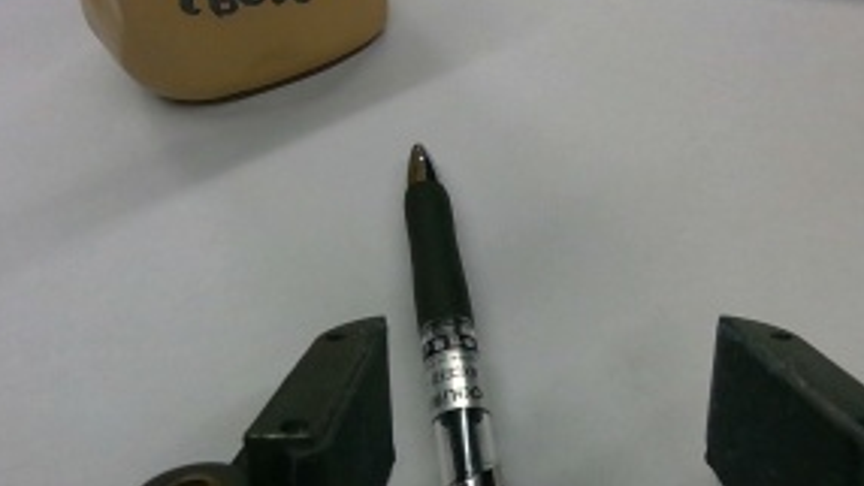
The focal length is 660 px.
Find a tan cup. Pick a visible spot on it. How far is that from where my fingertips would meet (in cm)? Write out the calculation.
Where the fingertips would meet: pixel (556, 363), depth ≈ 11.4 cm
Tan cup: pixel (219, 25), depth ≈ 16.4 cm
Ahead = object depth - fingertip depth = 16.4 - 11.4 = 5.0 cm
Right of the fingertips ≈ -8.1 cm
Down from the fingertips ≈ -8.2 cm
Total distance = √(ahead² + right² + down²) = √(5.0² + (-8.1)² + (-8.2)²) = 12.6 cm
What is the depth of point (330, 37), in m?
0.182
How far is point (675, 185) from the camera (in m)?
0.166
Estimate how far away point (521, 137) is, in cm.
17.7
